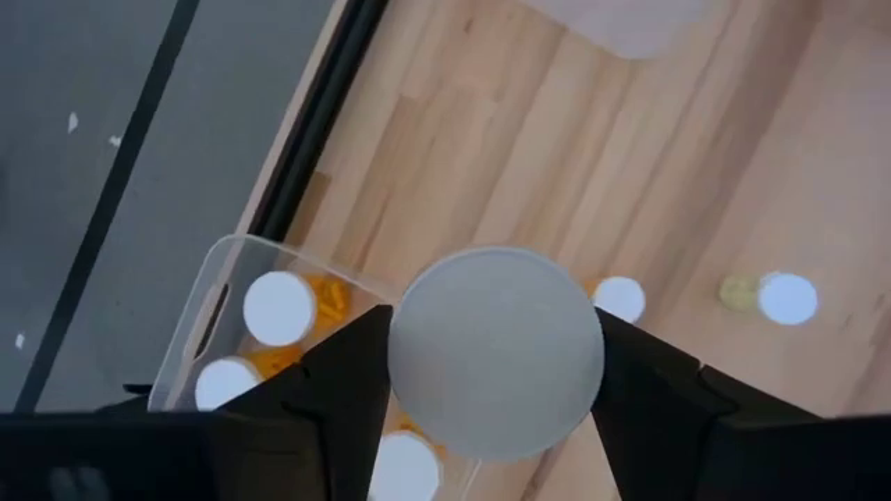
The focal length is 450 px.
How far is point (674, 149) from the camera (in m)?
0.29
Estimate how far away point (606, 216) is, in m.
0.30
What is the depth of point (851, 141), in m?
0.28
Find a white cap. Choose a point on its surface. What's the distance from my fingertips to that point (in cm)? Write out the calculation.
Where the fingertips would meet: at (490, 333), depth ≈ 11.0 cm
White cap: at (280, 298), depth ≈ 25.9 cm
Ahead = object depth - fingertip depth = 25.9 - 11.0 = 14.9 cm
Right of the fingertips ≈ -10.7 cm
Down from the fingertips ≈ 0.6 cm
Straight-line distance = sqrt(ahead^2 + right^2 + down^2) = sqrt(14.9^2 + (-10.7)^2 + 0.6^2) = 18.4 cm
